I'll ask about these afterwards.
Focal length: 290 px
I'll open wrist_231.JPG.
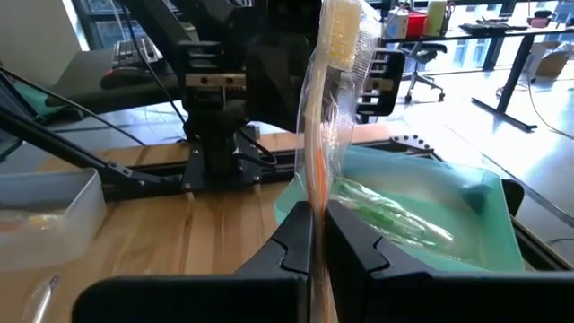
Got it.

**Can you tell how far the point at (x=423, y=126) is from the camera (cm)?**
256.3

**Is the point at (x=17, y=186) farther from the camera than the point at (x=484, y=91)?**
No.

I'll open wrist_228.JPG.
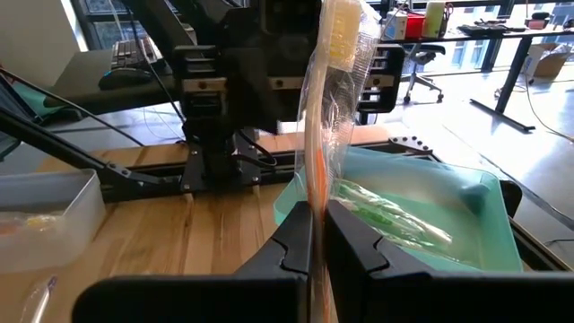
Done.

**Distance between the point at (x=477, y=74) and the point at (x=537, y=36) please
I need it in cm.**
170.8

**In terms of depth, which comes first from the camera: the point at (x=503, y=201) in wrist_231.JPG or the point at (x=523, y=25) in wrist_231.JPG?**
point at (x=503, y=201) in wrist_231.JPG

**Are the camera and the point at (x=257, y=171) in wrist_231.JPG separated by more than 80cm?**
No.

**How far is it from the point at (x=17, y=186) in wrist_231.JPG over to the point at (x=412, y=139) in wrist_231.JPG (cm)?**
64.5

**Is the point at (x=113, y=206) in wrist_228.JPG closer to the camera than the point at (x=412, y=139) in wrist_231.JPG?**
Yes.

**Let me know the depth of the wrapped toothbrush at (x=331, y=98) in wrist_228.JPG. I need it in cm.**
10.9

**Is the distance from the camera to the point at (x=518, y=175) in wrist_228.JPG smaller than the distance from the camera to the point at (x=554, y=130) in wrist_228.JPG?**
Yes.

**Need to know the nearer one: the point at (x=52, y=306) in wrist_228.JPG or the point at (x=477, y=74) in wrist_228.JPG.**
point at (x=52, y=306) in wrist_228.JPG

